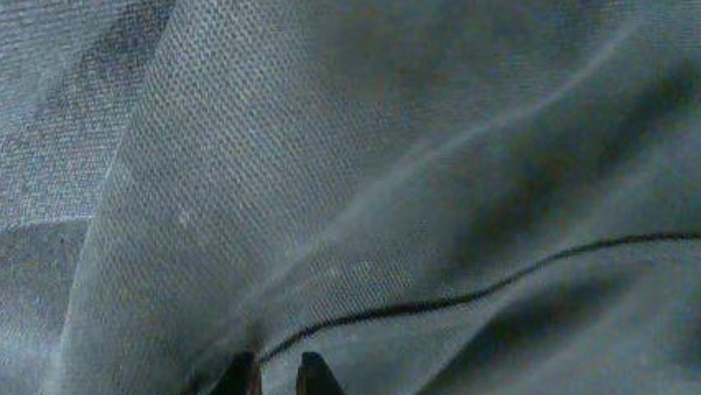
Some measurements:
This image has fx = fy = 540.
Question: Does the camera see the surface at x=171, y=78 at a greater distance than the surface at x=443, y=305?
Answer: No

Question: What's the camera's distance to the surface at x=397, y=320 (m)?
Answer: The surface at x=397, y=320 sits about 0.126 m away.

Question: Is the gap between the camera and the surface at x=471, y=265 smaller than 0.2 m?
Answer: Yes

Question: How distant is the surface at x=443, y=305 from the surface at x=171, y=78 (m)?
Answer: They're about 0.083 m apart.

